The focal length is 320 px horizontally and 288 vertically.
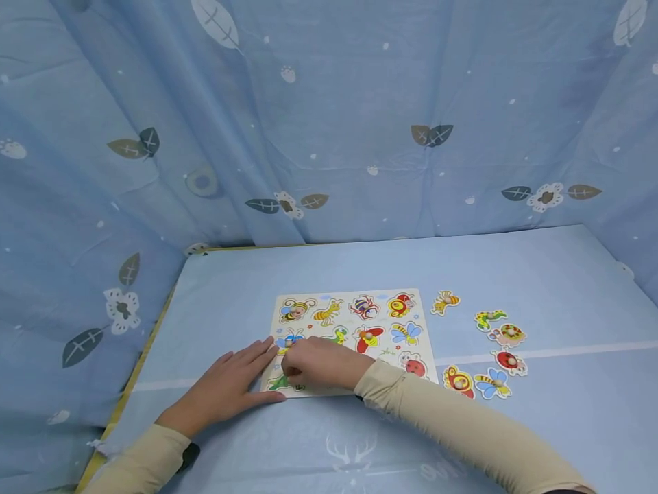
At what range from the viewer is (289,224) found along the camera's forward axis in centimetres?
77.4

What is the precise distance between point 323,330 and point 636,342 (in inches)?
21.44

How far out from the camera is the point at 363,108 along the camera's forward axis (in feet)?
1.823

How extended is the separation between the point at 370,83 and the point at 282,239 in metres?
0.436

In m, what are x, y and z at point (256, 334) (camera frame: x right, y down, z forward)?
(-0.151, 0.206, 0.708)

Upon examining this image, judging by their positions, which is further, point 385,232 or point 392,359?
point 385,232

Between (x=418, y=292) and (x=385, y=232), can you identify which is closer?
(x=418, y=292)

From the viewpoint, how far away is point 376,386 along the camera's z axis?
414mm

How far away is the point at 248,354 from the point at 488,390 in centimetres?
40.4

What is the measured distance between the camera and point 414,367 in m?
0.552

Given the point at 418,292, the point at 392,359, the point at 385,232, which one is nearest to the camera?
the point at 392,359

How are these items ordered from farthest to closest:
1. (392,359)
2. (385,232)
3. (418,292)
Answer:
(385,232)
(418,292)
(392,359)

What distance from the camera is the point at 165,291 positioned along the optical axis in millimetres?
722

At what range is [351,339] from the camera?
0.603 meters

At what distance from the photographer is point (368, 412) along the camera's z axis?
0.512 metres

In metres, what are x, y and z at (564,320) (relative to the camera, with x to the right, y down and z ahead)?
(0.450, 0.157, 0.570)

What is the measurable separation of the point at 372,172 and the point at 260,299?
0.391 metres

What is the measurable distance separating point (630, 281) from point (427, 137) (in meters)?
0.559

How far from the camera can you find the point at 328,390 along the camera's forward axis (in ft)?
1.769

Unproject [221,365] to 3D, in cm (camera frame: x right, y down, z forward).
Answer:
(-16.6, 20.5, 53.0)

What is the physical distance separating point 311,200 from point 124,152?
341mm

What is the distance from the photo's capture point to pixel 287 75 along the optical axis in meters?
0.520
